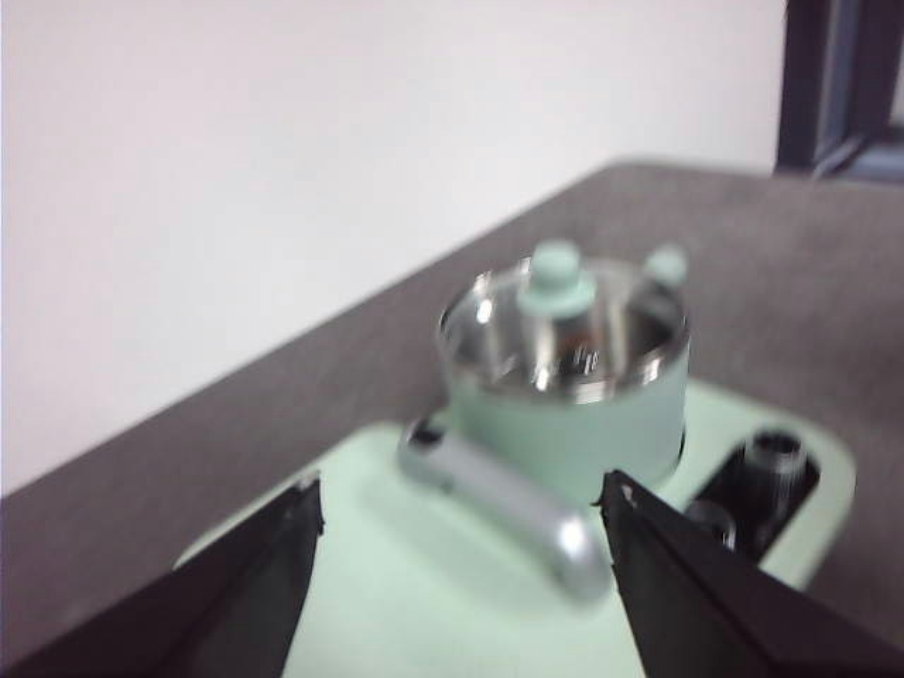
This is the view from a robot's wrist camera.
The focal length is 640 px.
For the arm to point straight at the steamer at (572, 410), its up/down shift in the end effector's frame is 0.086 meters down.
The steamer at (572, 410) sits 0.231 meters from the gripper's fingertips.
